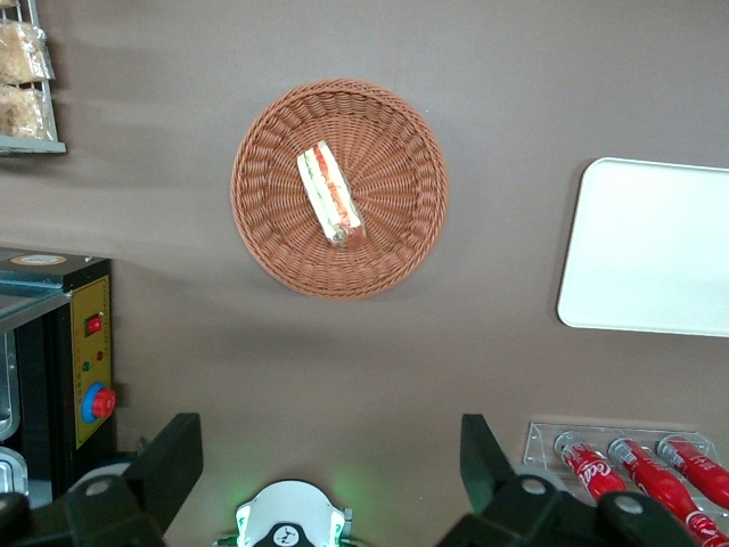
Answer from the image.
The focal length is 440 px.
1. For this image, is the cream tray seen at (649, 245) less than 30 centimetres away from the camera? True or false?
false
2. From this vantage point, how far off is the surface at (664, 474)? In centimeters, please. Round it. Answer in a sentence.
The distance from the camera to the surface at (664, 474) is 67 centimetres.
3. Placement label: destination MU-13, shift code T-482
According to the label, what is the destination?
The destination is MU-13.
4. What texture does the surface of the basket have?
It has a woven texture made of interlaced strands.
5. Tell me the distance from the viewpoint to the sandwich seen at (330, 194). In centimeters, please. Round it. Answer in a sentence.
From where the picture was taken, the sandwich seen at (330, 194) is about 56 centimetres away.
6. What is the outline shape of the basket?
Round
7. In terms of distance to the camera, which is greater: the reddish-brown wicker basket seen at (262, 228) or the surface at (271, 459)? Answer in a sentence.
Measured from the camera, the farther of the reddish-brown wicker basket seen at (262, 228) and the surface at (271, 459) is the surface at (271, 459).
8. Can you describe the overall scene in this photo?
A grey-brown surface is seen from above, with a wrapped sandwich in a basket, a pale tray on the right and red bottles in a clear holder at the lower right. A black machine with a yellow control panel is on the left, and packaged food sits on a rack in the upper left corner. Dark gripper parts and a white device are at the bottom edge.
